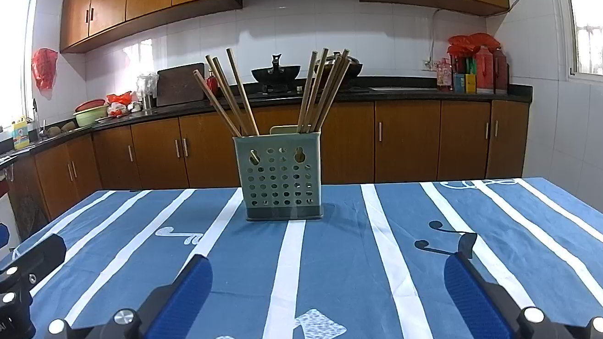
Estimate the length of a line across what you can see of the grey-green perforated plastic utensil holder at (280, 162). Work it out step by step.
True span ≈ 12.5 cm
Edge pixels: (239, 174), (320, 172)
Span in the image = √((320 − 239)² + (174 − 172)²) = 81 px
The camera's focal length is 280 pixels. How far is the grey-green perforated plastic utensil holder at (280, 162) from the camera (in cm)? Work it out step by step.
Depth = focal length × true span / span in the image = 280 × 12.5 / 81 = 43.2 cm
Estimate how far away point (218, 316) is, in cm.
24.7
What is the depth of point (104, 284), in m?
0.264
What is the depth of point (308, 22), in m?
1.824
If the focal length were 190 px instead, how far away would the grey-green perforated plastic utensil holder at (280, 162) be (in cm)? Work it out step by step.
Depth = focal length × true span / span in the image = 190 × 12.5 / 81 = 29.3 cm
